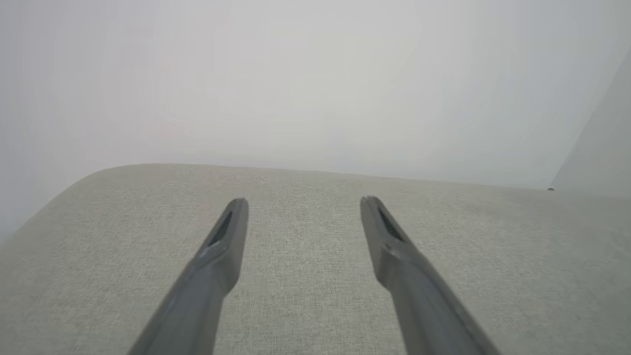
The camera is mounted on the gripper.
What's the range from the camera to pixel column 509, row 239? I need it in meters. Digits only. 0.33
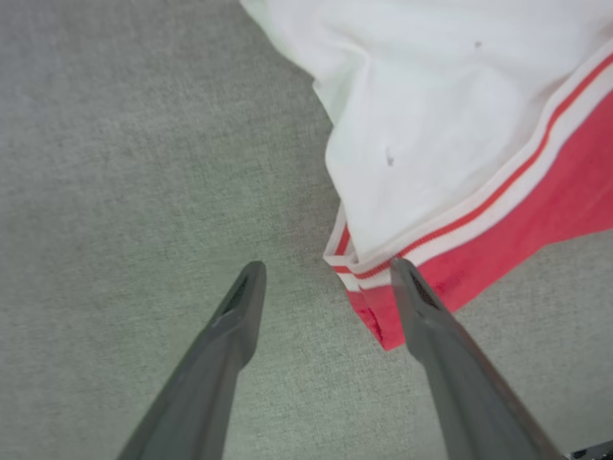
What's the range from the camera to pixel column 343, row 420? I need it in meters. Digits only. 0.15
